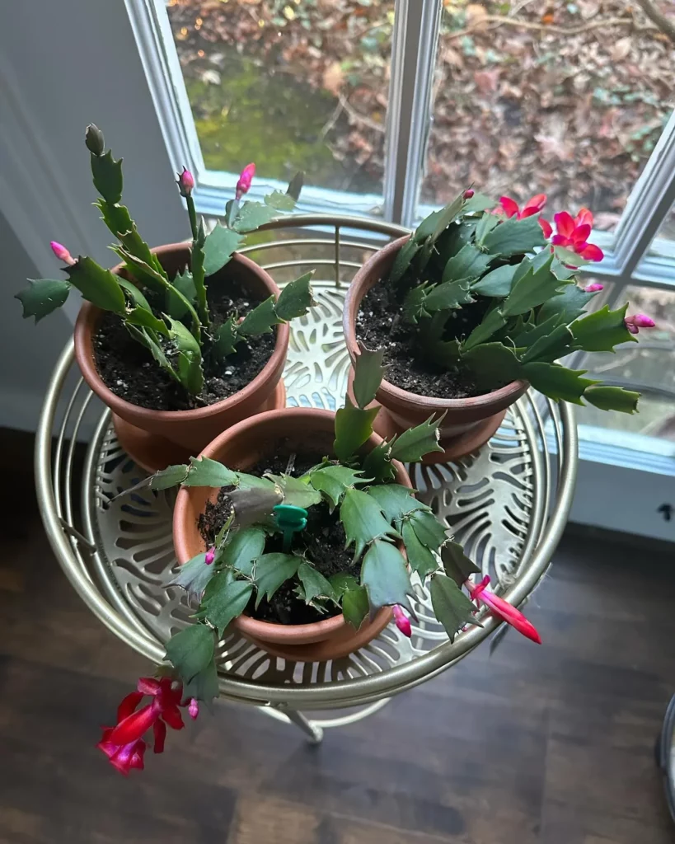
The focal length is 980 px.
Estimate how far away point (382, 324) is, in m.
0.682
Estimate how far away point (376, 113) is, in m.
0.779
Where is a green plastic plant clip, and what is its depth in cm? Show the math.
Position in the image: (289, 522)
Edges: (289, 504), (289, 552)
Apparent span = 552 - 504 = 48 px
Physical span ≈ 2.8 cm
Depth = focal length · physical span / apparent span = 980 · 2.8 / 48 = 57.2 cm
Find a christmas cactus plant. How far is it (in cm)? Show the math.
Position in the image: (283, 561)
Edges: (101, 740), (435, 447)
Apparent span = √((435 - 101)² + (740 - 447)²) = 444 px
Physical span ≈ 26.1 cm
Depth = focal length · physical span / apparent span = 980 · 26.1 / 444 = 57.6 cm
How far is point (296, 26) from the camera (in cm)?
73.6
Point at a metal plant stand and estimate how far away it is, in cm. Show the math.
Position in the image: (466, 494)
Edges: (44, 519), (571, 494)
Apparent span = √((571 - 44)² + (519 - 494)²) = 528 px
Physical span ≈ 39.7 cm
Depth = focal length · physical span / apparent span = 980 · 39.7 / 528 = 73.7 cm
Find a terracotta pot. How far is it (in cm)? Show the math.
Position in the image: (242, 458)
Edges: (252, 418), (311, 661)
Apparent span = √((311 - 252)² + (661 - 418)²) = 250 px
Physical span ≈ 16.3 cm
Depth = focal length · physical span / apparent span = 980 · 16.3 / 250 = 63.9 cm
